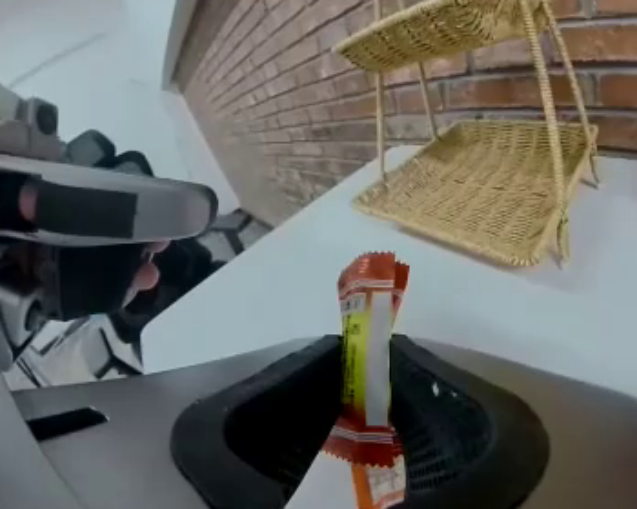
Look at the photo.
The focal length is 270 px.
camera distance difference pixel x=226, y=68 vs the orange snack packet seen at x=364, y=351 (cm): 92.7
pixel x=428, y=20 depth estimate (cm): 13.0
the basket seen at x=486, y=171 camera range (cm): 30.4
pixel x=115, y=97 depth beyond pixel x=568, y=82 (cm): 166.1
